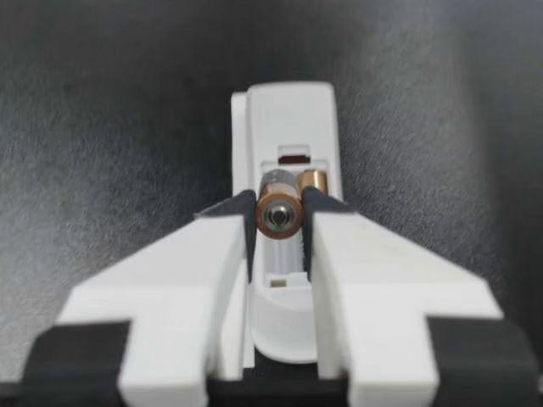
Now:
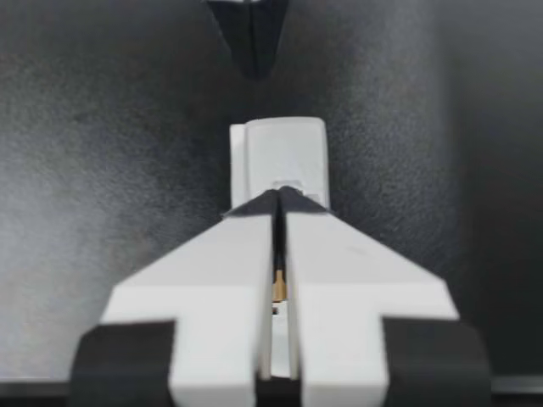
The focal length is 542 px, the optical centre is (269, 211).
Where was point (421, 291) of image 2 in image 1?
on the gripper
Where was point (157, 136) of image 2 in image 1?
[151, 107]
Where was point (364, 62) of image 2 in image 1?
[375, 31]
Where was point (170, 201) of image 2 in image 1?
[164, 173]
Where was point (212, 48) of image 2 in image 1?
[212, 18]
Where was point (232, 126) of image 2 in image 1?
[233, 95]
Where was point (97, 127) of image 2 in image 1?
[87, 97]
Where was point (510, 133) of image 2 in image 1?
[536, 103]
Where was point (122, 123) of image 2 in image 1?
[114, 93]
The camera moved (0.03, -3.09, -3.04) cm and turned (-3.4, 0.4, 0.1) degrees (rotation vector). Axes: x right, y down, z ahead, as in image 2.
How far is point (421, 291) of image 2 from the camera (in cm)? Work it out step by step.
Match in image 1: it moves with the camera, so can't triangulate
Depth by eye ~ 6.7 cm
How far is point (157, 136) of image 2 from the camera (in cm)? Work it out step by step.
Match in image 1: (151, 107)
Lens distortion: small
With the camera's turn undone = (151, 107) rotated by (3.4, -0.4, -0.1) degrees = (145, 73)
Disparity in y = 73 - 136 = -63 px
Pixels from centre = 73 - 211 = -138 px
Depth = (focal length * move down - pixels from centre * move ahead) / disparity = (542 * (-3.09) - (-138) * (-3.04)) / (-63) = (-1674.78 - 419.52) / (-63) = -2094.3 / (-63) = 33.2 cm
